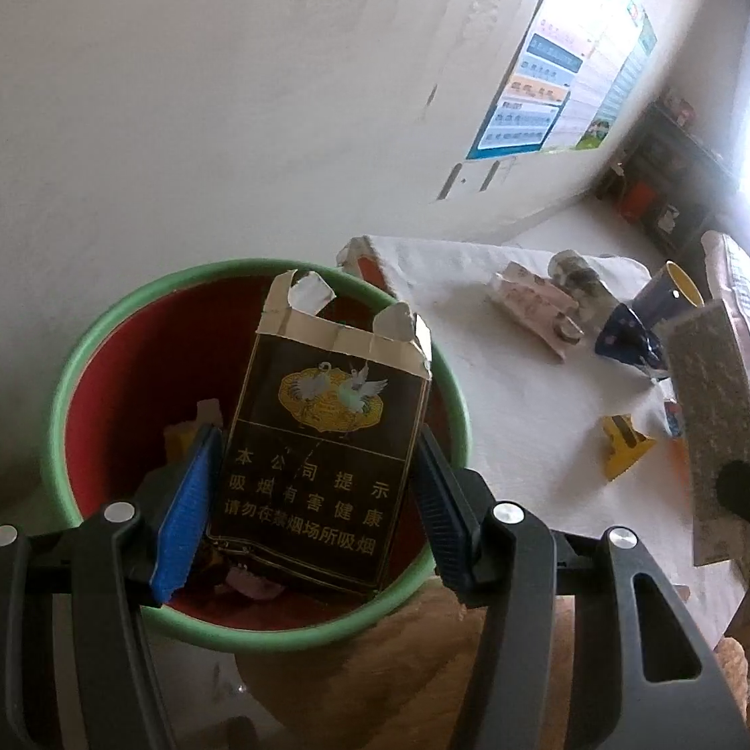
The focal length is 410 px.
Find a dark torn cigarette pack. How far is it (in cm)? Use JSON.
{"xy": [325, 451], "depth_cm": 10.1}
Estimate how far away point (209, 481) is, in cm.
9.9
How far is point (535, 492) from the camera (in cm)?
24.9
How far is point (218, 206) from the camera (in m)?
0.410
